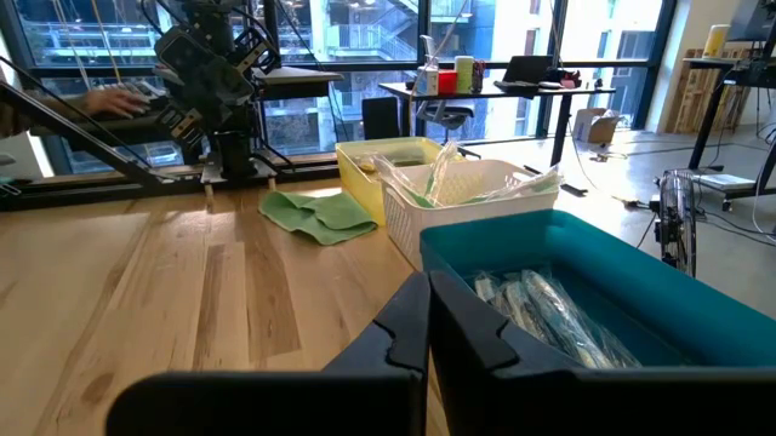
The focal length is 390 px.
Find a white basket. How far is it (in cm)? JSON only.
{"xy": [475, 177], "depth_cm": 57.5}
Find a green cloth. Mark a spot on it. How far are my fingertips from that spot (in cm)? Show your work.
Where the fingertips would meet: pixel (433, 284), depth ~ 10.9 cm
Green cloth: pixel (332, 218), depth ~ 56.9 cm
Ahead = object depth - fingertip depth = 56.9 - 10.9 = 46.0 cm
Right of the fingertips ~ -10.1 cm
Down from the fingertips ~ -1.7 cm
Total distance = sqrt(ahead**2 + right**2 + down**2) = sqrt(46.0**2 + (-10.1)**2 + (-1.7)**2) = 47.1 cm
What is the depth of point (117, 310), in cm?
38.3
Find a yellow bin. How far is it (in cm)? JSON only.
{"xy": [359, 182], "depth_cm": 61.2}
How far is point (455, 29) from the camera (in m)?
3.752
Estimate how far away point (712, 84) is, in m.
4.624
